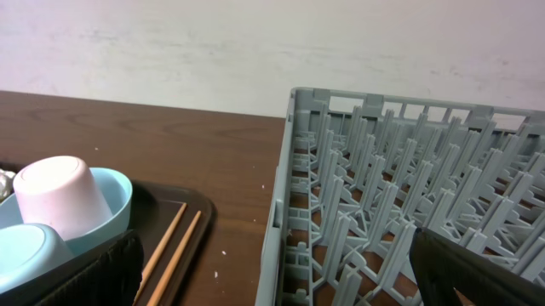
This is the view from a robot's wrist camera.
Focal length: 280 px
Q1. After spinning the image half a turn, is the whitish cup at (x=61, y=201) on the right-hand side?
A1. yes

Q2. Suppose the picture is rotated 180 degrees. Which side of the gripper would the whitish cup then be on, left or right?
A2. right

Q3. If this photo were printed on thin paper and viewed from the front, which side would the small light blue bowl at (x=114, y=184) be on, left or right?
A3. left

